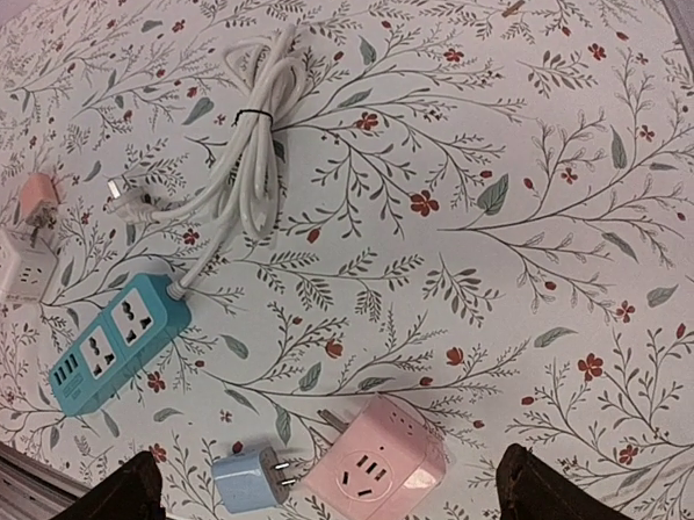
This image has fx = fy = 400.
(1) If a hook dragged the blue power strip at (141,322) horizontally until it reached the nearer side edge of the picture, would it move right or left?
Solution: Left
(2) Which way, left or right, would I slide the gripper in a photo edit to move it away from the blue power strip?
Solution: Right
